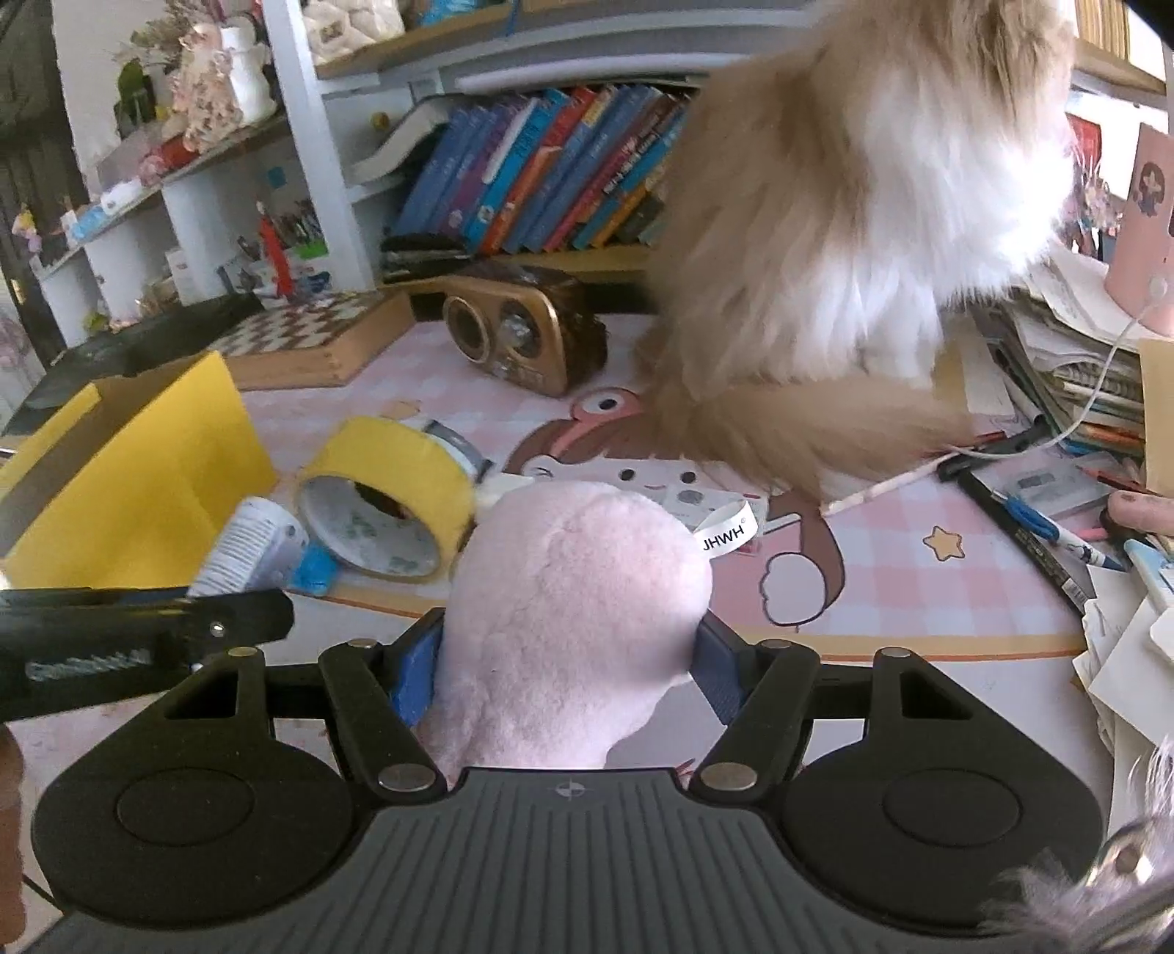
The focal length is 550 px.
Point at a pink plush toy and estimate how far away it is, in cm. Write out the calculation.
Pixel: (573, 610)
Opposite edges: (445, 613), (687, 670)
Size in pixels = √((687 - 445)² + (670 - 613)²) = 249 px
True size ≈ 5.8 cm
Distance = focal length × true size / size in pixels = 550 × 5.8 / 249 = 12.8 cm
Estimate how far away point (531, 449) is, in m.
0.368
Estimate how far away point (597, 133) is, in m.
0.491
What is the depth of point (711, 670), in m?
0.111
